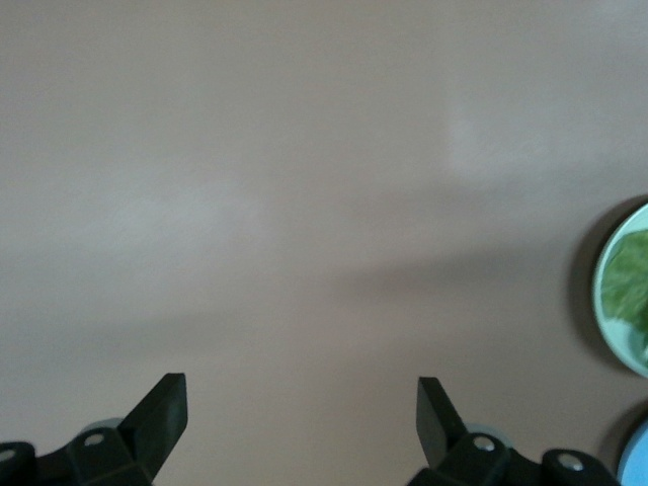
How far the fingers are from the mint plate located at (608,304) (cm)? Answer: 36.9 centimeters
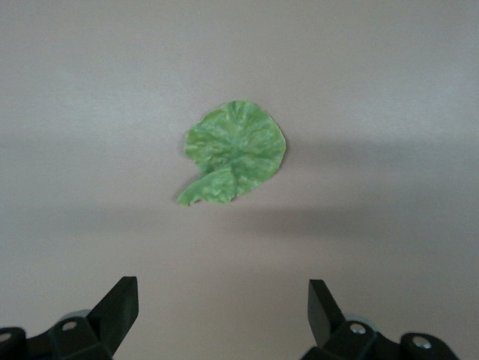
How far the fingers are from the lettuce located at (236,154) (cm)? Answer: 20.9 centimeters
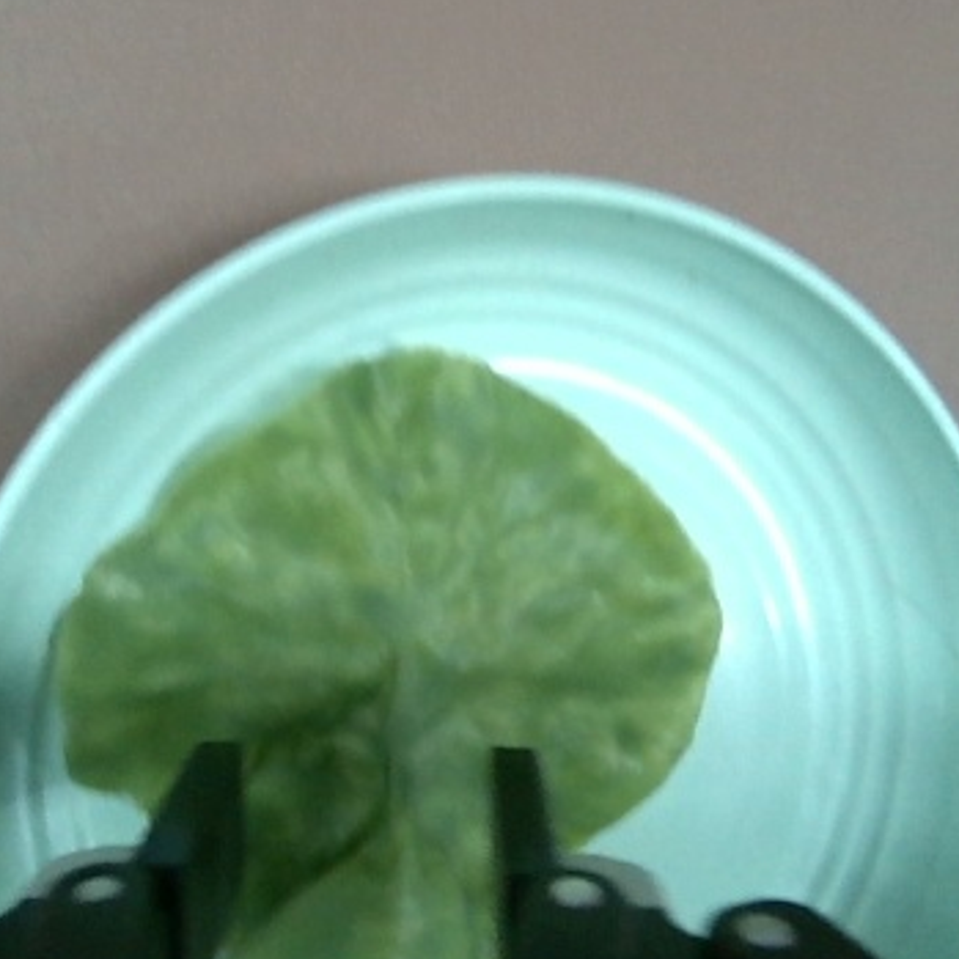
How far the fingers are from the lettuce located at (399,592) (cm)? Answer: 4.0 centimeters
